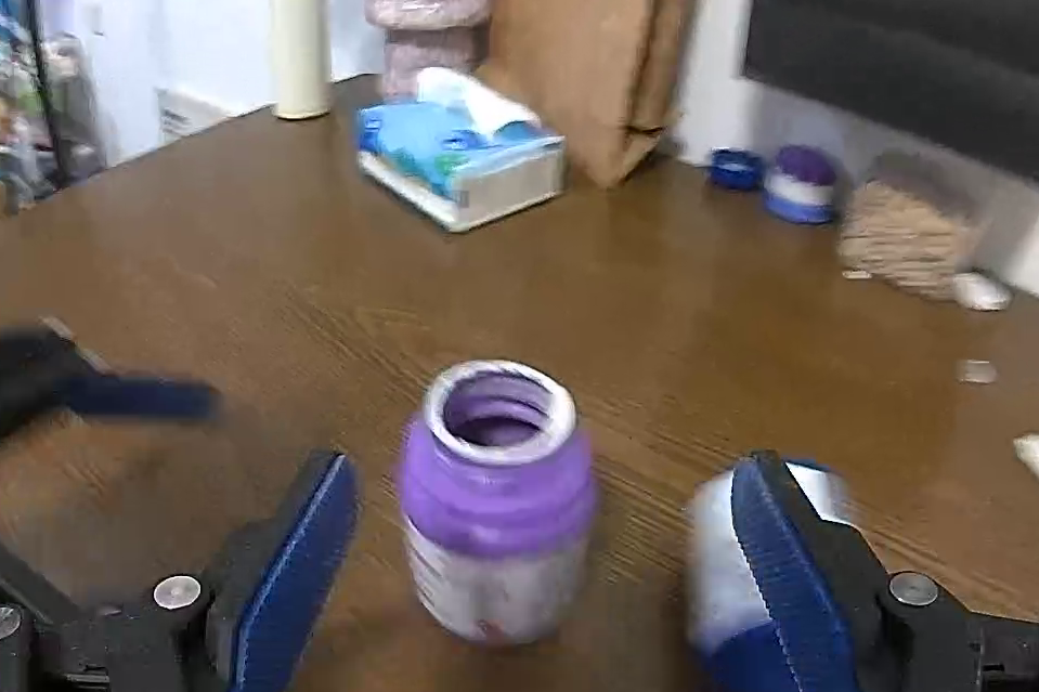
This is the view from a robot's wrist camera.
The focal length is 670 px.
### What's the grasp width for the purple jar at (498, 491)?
Roughly 5.9 centimetres.

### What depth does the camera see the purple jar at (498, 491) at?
Depth: 18.0 centimetres.

